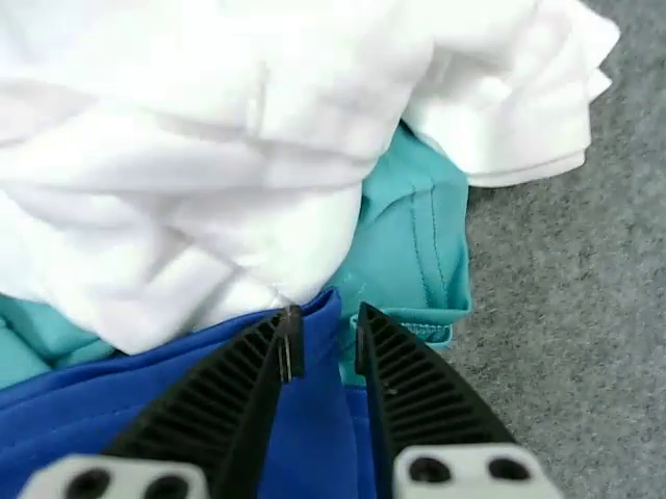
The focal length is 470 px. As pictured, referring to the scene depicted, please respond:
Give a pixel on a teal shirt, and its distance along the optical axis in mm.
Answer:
(407, 250), 162 mm

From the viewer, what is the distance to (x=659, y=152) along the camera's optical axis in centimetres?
17.6

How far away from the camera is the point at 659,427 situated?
0.213m

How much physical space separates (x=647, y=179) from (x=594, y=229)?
0.026m

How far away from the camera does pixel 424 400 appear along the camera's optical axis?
9.2 cm

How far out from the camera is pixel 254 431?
0.095 metres

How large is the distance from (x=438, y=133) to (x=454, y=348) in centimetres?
8.7

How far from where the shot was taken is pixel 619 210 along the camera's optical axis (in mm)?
180

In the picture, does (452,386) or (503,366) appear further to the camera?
(503,366)

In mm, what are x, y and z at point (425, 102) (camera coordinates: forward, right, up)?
(143, 31, 43)

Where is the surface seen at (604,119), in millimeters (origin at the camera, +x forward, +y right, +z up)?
(173, 103, 45)

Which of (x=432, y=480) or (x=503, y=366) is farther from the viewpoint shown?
(x=503, y=366)

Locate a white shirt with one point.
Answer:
(208,157)

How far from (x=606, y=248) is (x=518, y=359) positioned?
55 mm

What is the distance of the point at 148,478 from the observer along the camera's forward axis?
0.235 feet

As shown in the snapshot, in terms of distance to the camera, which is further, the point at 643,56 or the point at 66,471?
the point at 643,56

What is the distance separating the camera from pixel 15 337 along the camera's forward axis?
0.132 metres

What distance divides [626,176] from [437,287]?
3.30 inches

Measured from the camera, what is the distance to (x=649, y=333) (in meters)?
0.197
